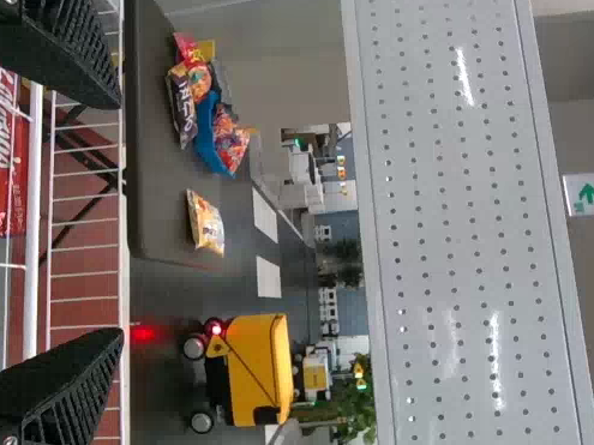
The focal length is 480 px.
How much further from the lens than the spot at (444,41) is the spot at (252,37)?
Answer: 4.4 feet
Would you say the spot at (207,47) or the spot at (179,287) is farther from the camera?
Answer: The spot at (179,287)
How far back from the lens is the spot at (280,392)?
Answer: 10.9 feet
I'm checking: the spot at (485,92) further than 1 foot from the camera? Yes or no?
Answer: Yes
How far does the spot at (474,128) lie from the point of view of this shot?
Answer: 1.5 feet
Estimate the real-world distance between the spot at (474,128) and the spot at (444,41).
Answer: 0.3 feet
